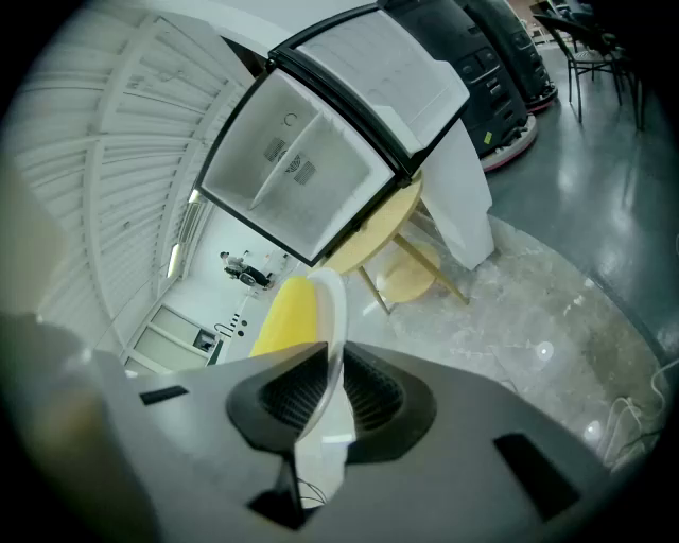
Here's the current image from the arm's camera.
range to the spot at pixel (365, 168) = 52.5 cm
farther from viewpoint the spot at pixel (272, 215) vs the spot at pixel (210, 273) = The spot at pixel (210, 273)
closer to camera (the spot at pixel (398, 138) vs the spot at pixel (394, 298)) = The spot at pixel (398, 138)
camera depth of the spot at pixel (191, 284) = 402.0 cm
